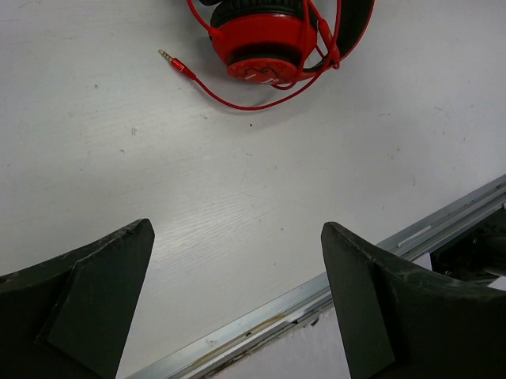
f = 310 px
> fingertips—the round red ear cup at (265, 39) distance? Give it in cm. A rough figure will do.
Distance is 16 cm.
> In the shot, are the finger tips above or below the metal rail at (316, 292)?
The finger tips appear above the metal rail at (316, 292) in the shot.
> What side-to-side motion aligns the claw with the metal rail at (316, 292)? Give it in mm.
Close to 85 mm right.
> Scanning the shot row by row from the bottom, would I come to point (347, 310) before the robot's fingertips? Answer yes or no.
Yes.
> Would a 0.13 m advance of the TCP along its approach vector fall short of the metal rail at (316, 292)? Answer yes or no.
No
